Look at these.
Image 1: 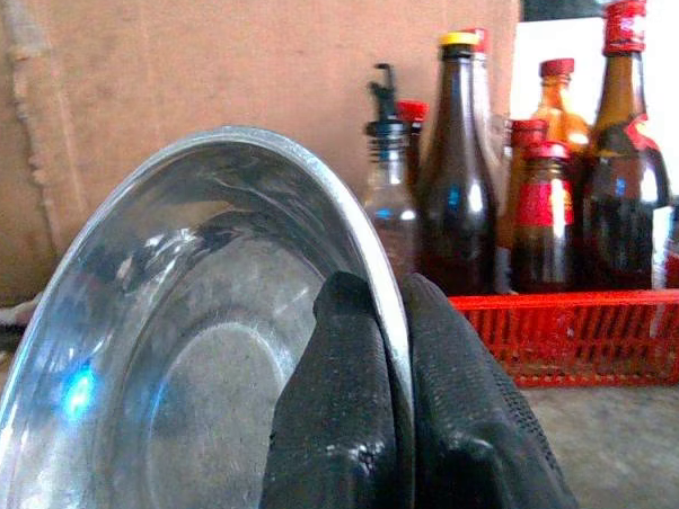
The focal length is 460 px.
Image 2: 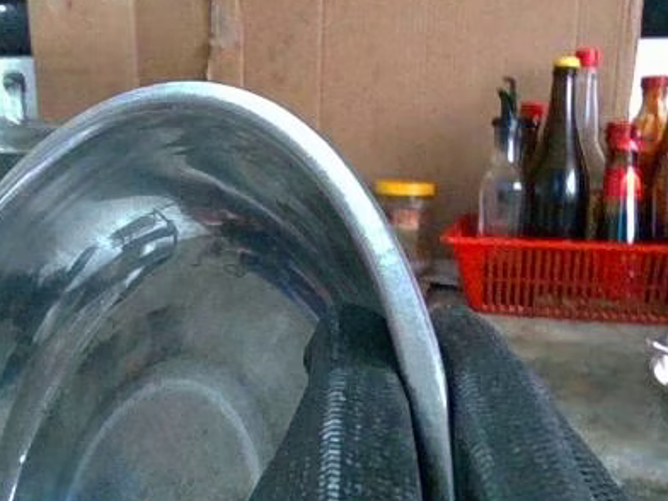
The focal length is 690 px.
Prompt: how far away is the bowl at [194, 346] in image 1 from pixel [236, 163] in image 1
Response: Looks like 6.9 cm.

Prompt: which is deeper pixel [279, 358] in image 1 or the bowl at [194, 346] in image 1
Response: Looks like the bowl at [194, 346] in image 1.

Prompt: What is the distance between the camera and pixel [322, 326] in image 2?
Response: Depth: 8.5 cm.

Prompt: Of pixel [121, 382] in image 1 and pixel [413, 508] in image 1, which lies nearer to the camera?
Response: pixel [413, 508] in image 1

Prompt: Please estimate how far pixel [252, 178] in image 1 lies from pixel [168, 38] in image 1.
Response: Estimated: 43.7 cm.

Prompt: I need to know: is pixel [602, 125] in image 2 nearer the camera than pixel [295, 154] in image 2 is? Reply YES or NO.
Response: NO

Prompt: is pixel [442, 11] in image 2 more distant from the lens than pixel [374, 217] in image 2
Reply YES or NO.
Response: YES

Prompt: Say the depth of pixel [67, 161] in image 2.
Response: The camera is 14.4 cm from pixel [67, 161] in image 2.

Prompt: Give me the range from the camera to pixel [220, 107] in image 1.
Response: Maybe 49.7 cm.

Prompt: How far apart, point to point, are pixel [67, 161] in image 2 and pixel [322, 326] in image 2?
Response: That's roughly 8.5 cm.

